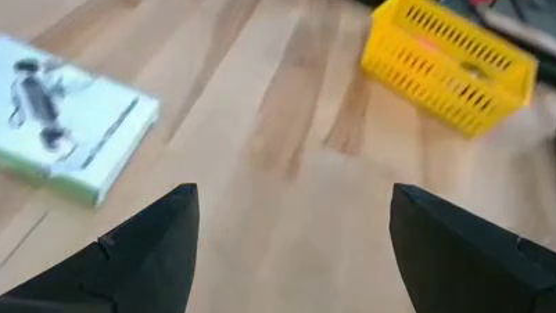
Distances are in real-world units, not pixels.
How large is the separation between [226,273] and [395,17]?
0.352 meters

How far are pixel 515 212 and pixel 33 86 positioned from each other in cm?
35.7

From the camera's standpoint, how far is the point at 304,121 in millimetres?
350

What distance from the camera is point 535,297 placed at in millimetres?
62

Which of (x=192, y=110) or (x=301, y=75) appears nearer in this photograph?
(x=192, y=110)

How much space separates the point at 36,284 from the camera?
0.200 ft

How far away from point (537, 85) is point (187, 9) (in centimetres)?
42.5

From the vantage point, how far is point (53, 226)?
223 mm

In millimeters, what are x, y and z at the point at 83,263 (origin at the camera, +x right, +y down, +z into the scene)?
(-29, 16, 67)

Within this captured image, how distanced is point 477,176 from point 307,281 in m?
0.201

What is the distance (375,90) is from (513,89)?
0.436ft

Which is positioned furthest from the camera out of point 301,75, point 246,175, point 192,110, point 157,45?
point 301,75

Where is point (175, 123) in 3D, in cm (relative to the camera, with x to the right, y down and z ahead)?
(-6.9, -2.2, 30.0)

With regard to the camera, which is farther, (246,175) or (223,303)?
(246,175)

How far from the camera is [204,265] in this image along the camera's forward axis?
0.784 feet

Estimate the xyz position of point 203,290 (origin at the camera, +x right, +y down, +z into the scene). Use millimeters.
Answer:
(-38, 67, 229)

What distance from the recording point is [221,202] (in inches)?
10.63

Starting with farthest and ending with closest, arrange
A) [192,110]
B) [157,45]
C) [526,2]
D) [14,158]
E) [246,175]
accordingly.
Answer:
[526,2] → [157,45] → [192,110] → [246,175] → [14,158]

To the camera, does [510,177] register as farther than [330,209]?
Yes

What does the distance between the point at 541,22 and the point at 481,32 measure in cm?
336.3

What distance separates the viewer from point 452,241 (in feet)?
0.264

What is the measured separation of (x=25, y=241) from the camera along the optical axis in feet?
0.700

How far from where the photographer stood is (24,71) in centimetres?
26.3
